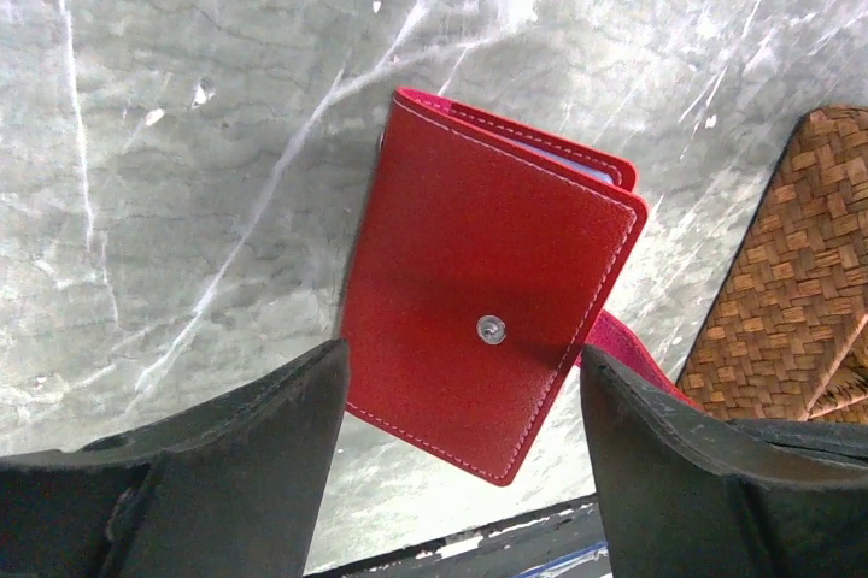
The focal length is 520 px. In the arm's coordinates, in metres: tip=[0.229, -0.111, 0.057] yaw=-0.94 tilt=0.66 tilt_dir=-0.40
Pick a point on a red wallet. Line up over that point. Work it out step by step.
Red wallet: pixel (505, 211)
Going straight down, the gripper lands at: (448, 338)
Offset right in the image ≈ 0.016 m
Offset up in the image ≈ 0.039 m
Image right, in the arm's axes = (cos(yaw), sin(yaw)) = (cos(-0.94), sin(-0.94)) = (0.590, -0.808)
Image up, in the arm's axes = (-sin(yaw), cos(yaw)) = (0.808, 0.590)
Move = offset right × image right + offset up × image up = 0.016 × (0.590, -0.808) + 0.039 × (0.808, 0.590) = (0.041, 0.010) m
New position = tip + move = (0.229, -0.111) + (0.041, 0.010) = (0.270, -0.101) m
Distance to move = √(0.041² + 0.010²) = 0.042 m
Lined up before the move (within 0.02 m)? 0.042 ≥ 0.02, so no
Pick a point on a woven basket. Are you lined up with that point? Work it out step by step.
Woven basket: pixel (856, 304)
Going straight down, the gripper lands at: (448, 338)
Offset right in the image ≈ 0.209 m
Offset up in the image ≈ -0.044 m, after correcting for the viewing angle (in raw pixels, the point is above the landing spot)
Image right, in the arm's axes = (cos(yaw), sin(yaw)) = (cos(-0.94), sin(-0.94)) = (0.590, -0.808)
Image up, in the arm's axes = (-sin(yaw), cos(yaw)) = (0.808, 0.590)
Move = offset right × image right + offset up × image up = 0.209 × (0.590, -0.808) + (-0.044) × (0.808, 0.590) = (0.088, -0.195) m
New position = tip + move = (0.229, -0.111) + (0.088, -0.195) = (0.317, -0.306) m
Distance to move = √(0.088² + (-0.195)²) = 0.214 m
Lined up (within 0.02 m)? 0.214 ≥ 0.02, so no
